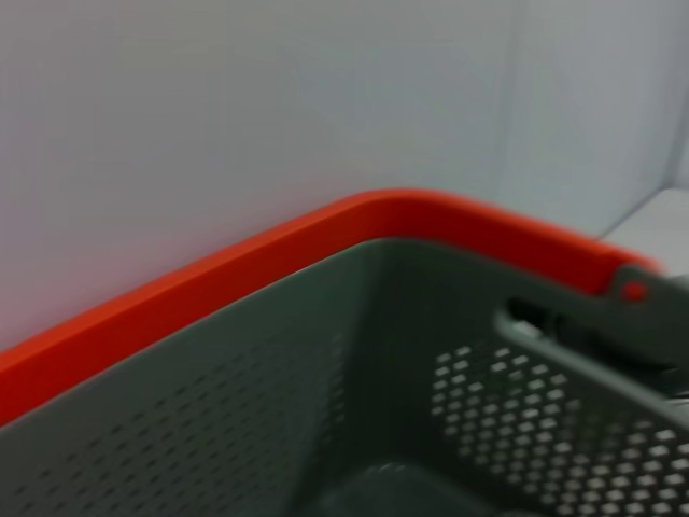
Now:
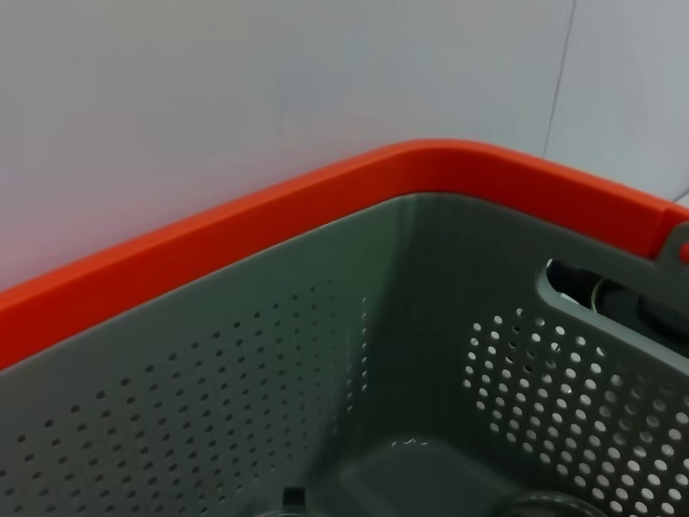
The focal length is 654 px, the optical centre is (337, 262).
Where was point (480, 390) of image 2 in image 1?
[448, 417]
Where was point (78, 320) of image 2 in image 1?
[71, 375]
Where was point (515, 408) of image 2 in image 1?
[481, 433]
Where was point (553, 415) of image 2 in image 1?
[517, 438]
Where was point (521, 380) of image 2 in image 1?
[485, 407]
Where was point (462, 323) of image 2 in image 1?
[429, 355]
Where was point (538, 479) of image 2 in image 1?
[510, 499]
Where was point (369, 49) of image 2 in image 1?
[335, 108]
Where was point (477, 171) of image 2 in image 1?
[438, 216]
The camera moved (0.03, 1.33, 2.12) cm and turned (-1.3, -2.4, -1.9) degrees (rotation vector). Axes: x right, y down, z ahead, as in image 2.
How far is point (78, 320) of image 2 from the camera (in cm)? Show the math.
Same point in image 1: (71, 375)
Lens distortion: small
Without the rotation = (71, 375) rotated by (1.3, 2.4, 1.9) degrees = (100, 350)
Disparity in y = 350 - 320 = 30 px
Pixels from centre = 350 - 262 = 88 px
Depth = (focal length × move down - pixels from centre × move ahead) / disparity = (654 × 1.33 - 88 × 2.12) / 30 = (869.82 - 186.56) / 30 = 683.26 / 30 = 22.8 cm
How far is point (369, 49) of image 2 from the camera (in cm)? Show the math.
Same point in image 1: (335, 108)
Lens distortion: small
Without the rotation = (335, 108) rotated by (1.3, 2.4, 1.9) degrees = (368, 93)
Disparity in y = 93 - 49 = 44 px
Pixels from centre = 93 - 262 = -169 px
Depth = (focal length × move down - pixels from centre × move ahead) / disparity = (654 × 1.33 - (-169) × 2.12) / 44 = (869.82 - (-358.28)) / 44 = 1228.1 / 44 = 27.9 cm
